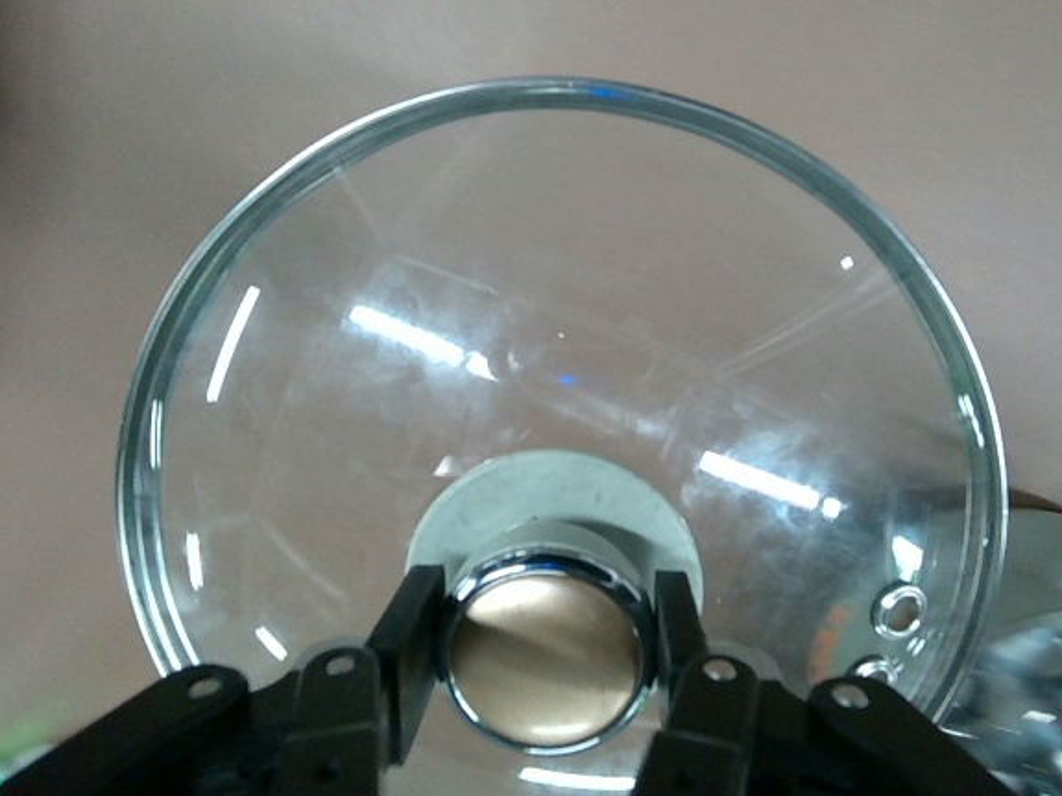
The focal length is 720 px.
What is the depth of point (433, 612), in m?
0.147
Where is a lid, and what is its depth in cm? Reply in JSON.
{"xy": [289, 458], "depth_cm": 22.3}
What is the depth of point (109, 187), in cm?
48.3
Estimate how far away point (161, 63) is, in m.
0.462
